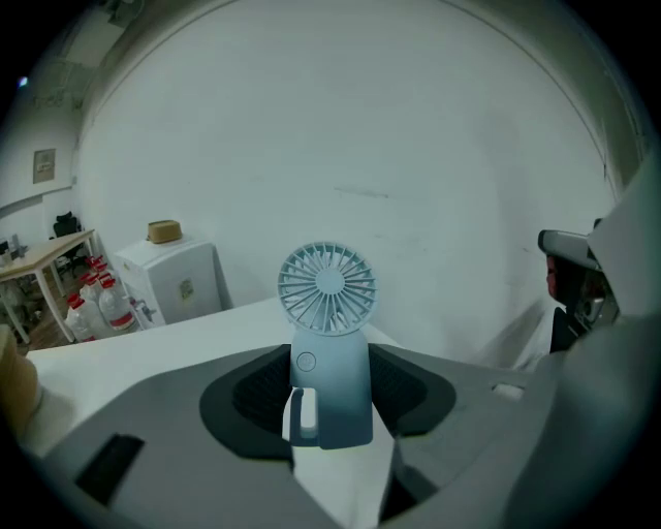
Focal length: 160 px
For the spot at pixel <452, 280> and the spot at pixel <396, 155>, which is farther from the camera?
the spot at pixel <452, 280>
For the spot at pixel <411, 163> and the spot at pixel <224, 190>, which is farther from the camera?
the spot at pixel <224, 190>
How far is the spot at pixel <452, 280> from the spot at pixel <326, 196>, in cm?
approx. 53.5 cm
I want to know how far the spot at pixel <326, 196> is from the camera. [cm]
approx. 44.2 cm
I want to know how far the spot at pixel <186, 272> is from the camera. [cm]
approx. 42.9 cm
